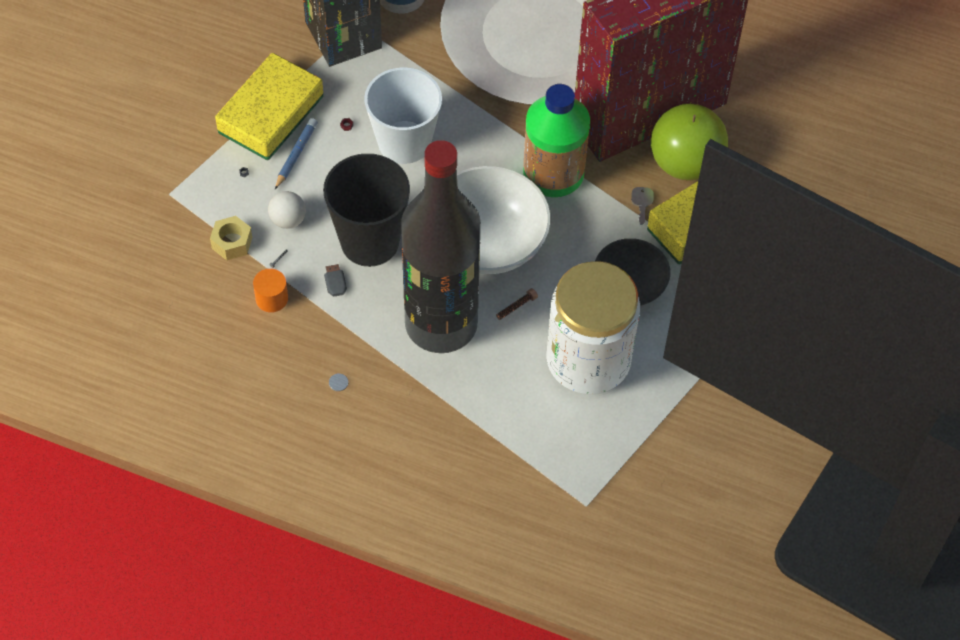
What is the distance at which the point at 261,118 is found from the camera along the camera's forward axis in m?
2.099

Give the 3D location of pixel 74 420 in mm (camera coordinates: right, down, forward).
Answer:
(-408, 101, 1948)

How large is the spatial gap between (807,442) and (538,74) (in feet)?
1.730

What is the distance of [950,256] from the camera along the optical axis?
206.3 cm

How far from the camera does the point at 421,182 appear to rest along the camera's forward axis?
209.8 centimetres

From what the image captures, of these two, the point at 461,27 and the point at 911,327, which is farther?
the point at 461,27

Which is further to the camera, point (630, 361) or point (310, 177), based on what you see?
point (310, 177)

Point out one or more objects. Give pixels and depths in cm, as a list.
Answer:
- key (642, 200): 208.7 cm
- cup (403, 112): 212.3 cm

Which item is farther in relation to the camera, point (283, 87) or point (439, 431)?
point (283, 87)

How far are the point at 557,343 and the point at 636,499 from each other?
0.173 metres

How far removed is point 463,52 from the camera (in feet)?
7.130

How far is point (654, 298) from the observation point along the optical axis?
2.000 meters

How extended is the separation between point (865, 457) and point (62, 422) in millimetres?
792

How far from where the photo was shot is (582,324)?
186.3cm

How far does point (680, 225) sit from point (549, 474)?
308 mm

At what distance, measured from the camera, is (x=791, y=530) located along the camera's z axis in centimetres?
188.8

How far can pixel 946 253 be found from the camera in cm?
206.5

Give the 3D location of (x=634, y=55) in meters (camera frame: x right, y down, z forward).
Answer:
(0.158, -0.270, 1.976)
